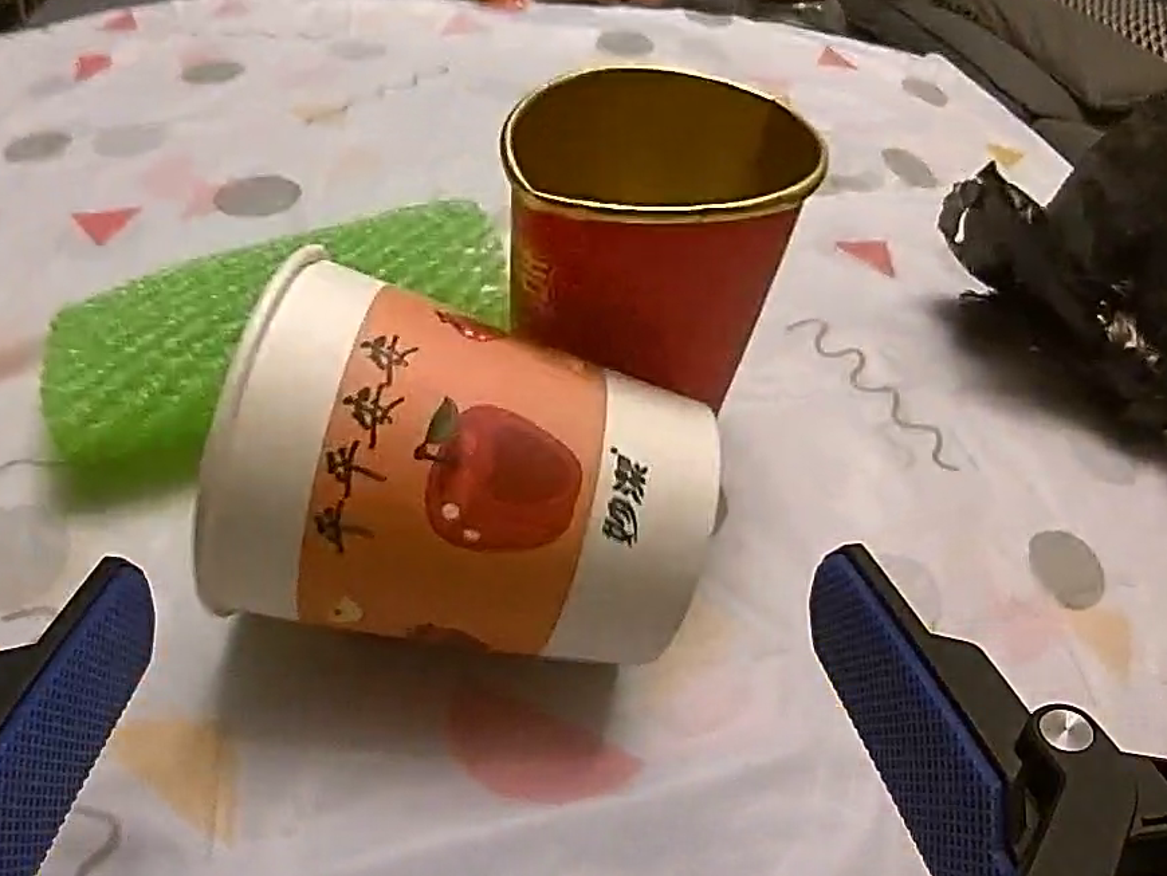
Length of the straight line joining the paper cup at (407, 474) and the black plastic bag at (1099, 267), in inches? I get 11 in.
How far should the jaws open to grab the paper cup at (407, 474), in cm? Probably around 5 cm.
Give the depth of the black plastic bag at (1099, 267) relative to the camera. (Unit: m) Maybe 0.24 m.
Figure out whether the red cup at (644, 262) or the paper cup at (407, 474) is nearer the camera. The paper cup.
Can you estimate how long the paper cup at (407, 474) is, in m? Around 0.08 m long.
